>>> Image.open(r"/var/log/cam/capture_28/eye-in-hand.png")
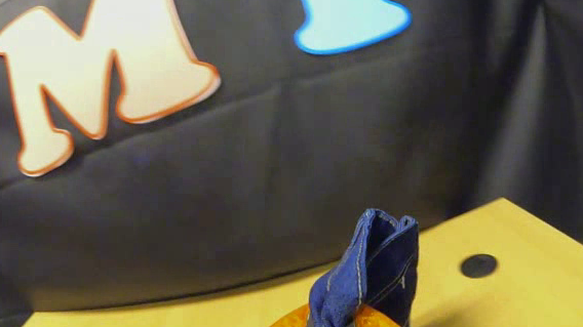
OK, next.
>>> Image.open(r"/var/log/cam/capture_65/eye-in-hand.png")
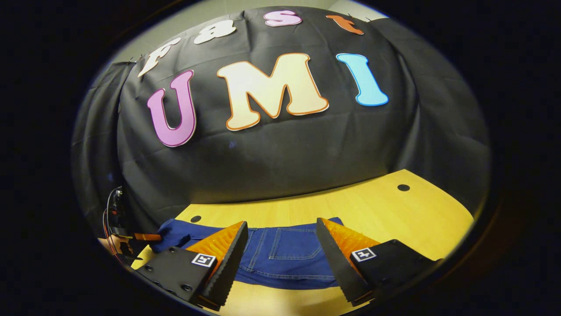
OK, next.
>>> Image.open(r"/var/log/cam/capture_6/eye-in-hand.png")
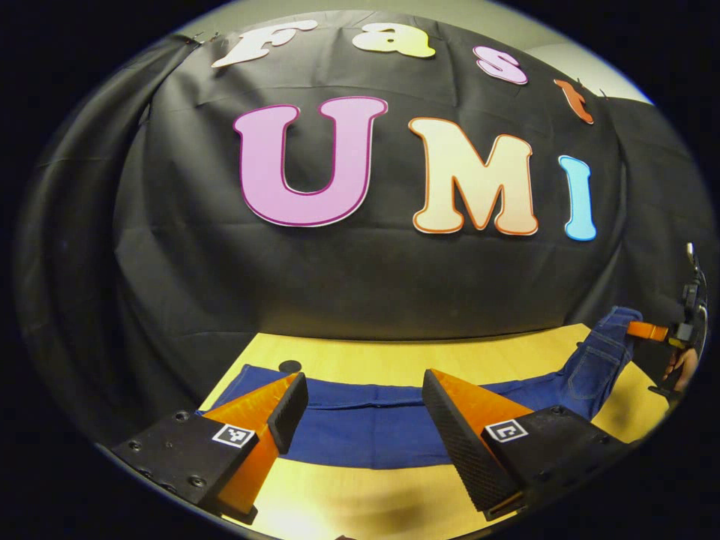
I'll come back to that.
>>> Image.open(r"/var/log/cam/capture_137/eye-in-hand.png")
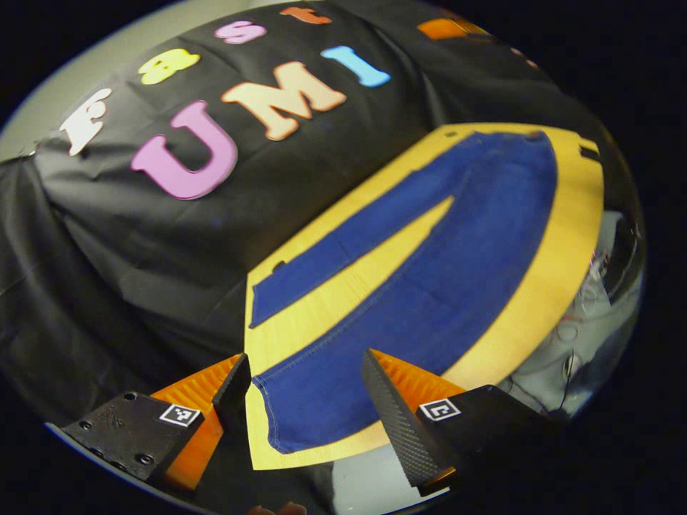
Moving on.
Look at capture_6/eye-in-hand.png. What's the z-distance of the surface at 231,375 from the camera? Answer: 46 centimetres
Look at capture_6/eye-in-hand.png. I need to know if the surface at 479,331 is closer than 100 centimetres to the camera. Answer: yes
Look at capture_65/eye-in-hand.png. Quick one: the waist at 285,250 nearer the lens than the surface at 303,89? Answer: yes
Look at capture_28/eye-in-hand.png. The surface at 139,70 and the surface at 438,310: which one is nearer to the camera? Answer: the surface at 438,310
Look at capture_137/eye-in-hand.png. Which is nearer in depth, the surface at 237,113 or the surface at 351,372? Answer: the surface at 351,372
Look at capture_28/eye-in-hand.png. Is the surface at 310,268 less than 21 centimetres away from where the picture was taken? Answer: no
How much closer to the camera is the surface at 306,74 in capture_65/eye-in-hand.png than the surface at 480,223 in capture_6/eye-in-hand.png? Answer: 7 centimetres
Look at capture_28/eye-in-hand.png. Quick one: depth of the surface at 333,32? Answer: 42 centimetres
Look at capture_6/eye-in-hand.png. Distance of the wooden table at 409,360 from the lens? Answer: 56 centimetres
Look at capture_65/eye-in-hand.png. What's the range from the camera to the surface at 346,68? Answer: 40 centimetres
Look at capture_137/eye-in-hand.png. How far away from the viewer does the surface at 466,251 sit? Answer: 33 centimetres
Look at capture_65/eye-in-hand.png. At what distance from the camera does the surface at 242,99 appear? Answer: 41 centimetres
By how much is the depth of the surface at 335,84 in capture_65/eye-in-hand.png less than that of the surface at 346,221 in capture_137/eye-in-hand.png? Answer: 27 centimetres
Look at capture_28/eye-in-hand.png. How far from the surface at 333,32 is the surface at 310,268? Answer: 42 centimetres
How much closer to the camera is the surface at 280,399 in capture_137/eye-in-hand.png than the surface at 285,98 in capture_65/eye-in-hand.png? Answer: 14 centimetres
